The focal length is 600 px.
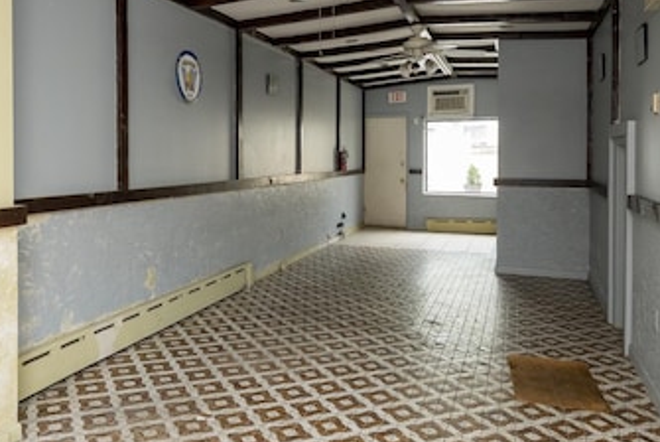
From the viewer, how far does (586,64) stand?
287 inches

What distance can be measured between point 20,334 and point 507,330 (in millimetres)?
3789

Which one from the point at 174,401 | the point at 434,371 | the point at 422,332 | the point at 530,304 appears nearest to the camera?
the point at 174,401

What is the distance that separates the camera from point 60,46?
3722 millimetres

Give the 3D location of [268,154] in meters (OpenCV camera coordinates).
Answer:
(-0.78, -0.83, 7.46)

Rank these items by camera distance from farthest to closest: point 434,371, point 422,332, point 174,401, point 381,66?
point 381,66
point 422,332
point 434,371
point 174,401

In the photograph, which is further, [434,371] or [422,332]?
[422,332]

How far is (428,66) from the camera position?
27.7 feet

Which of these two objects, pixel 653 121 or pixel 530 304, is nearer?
pixel 653 121

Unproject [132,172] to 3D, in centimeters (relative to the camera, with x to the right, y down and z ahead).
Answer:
(-159, -39, 467)

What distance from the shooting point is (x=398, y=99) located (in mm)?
11613

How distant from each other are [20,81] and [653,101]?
3.90 metres

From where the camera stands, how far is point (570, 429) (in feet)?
11.8

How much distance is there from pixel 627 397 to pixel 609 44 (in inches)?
129

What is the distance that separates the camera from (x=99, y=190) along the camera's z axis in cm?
427

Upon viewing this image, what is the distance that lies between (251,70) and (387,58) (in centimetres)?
303

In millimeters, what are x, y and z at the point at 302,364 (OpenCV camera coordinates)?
(-218, 974, 4373)

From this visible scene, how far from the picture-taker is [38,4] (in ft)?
11.5

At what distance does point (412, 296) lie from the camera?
255 inches

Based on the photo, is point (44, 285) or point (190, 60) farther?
point (190, 60)

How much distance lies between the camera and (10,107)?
2802 millimetres

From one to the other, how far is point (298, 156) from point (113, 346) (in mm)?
4649

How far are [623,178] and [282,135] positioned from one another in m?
4.01
